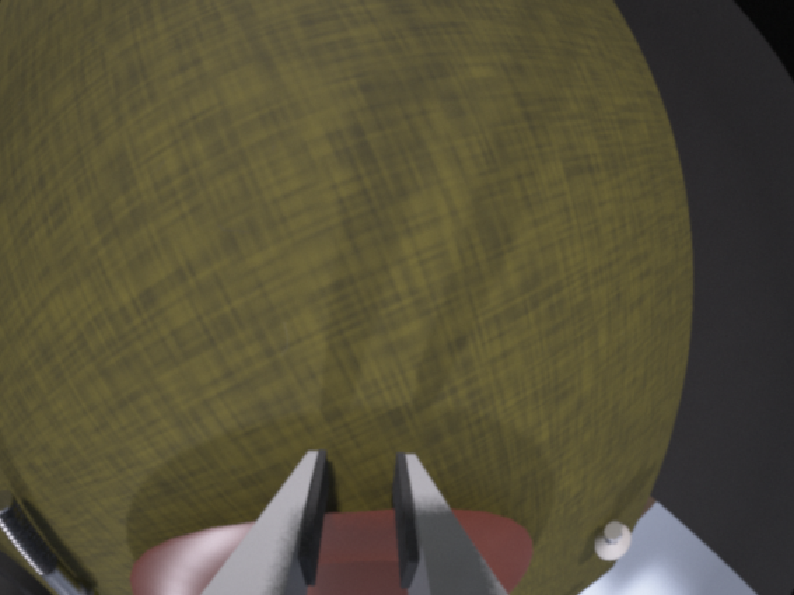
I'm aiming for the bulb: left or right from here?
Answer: right
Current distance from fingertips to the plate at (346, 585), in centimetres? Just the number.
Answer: 8.6
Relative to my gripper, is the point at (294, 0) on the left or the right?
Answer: left
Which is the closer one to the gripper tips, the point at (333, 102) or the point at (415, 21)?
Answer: point at (333, 102)
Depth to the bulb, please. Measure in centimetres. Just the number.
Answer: 15.2
